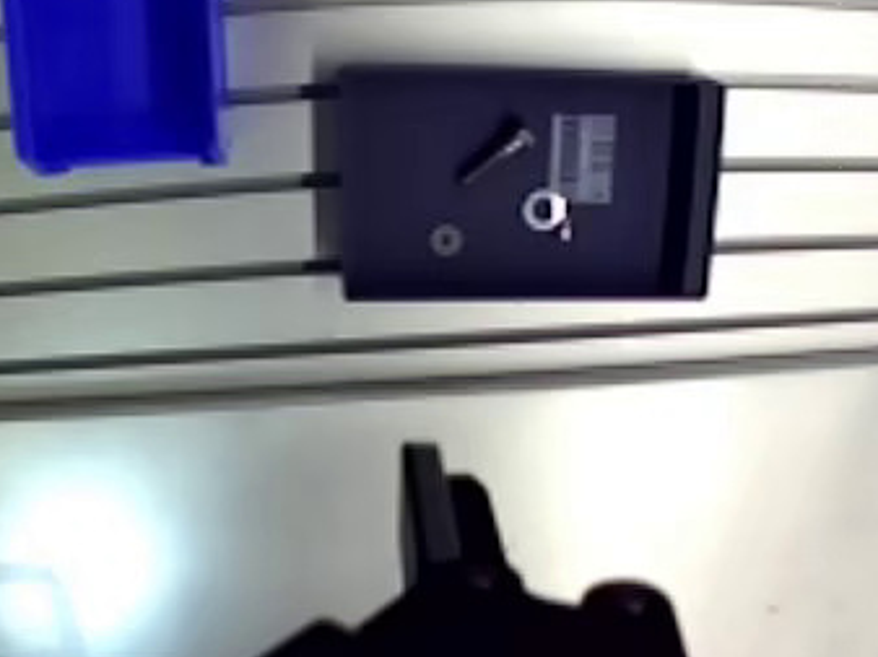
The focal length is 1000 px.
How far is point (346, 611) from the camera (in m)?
0.65
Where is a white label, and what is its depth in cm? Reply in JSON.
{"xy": [583, 133], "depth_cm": 53.0}
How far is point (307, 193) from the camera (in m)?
0.55
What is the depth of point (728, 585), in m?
0.65
